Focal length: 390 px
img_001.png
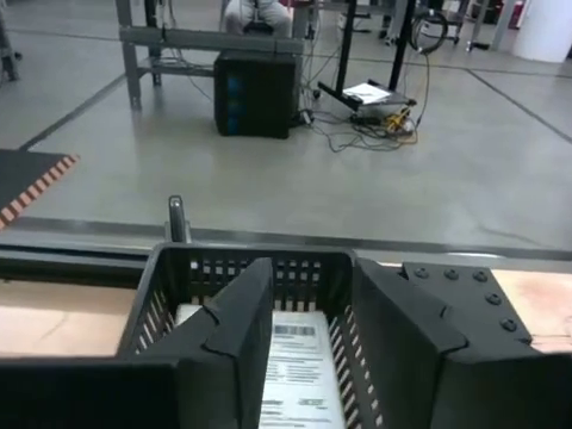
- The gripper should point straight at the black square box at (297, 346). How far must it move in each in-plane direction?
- left by 0.3 centimeters, then down by 8.5 centimeters
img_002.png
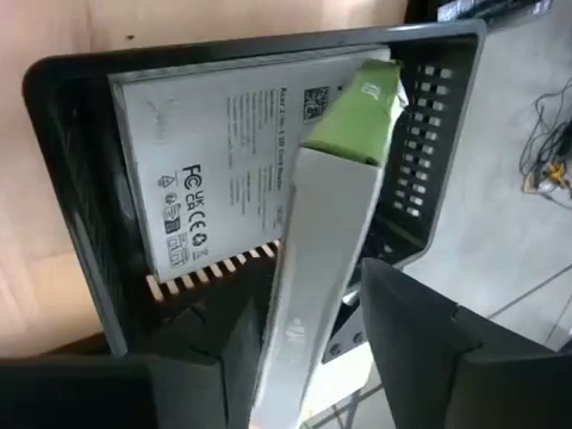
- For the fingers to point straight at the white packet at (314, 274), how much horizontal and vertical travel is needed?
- left by 0.4 centimeters, then up by 1.5 centimeters
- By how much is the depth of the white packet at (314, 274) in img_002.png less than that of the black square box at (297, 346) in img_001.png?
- 12.7 centimeters
